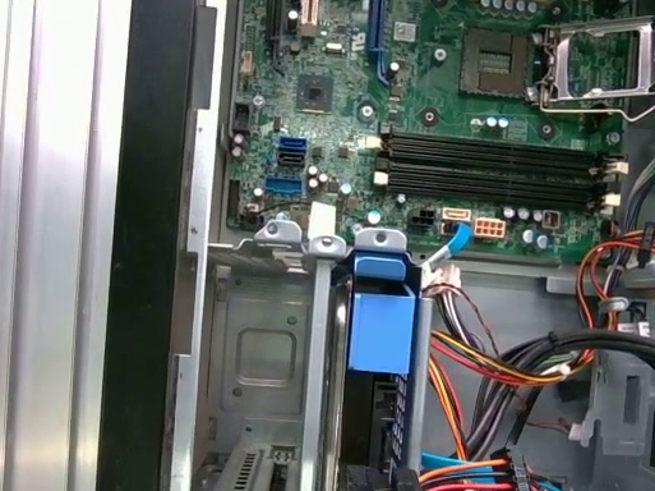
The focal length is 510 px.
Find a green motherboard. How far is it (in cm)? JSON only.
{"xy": [359, 67], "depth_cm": 31.9}
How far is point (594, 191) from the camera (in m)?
0.318
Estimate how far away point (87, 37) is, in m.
0.324
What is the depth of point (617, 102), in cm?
31.4
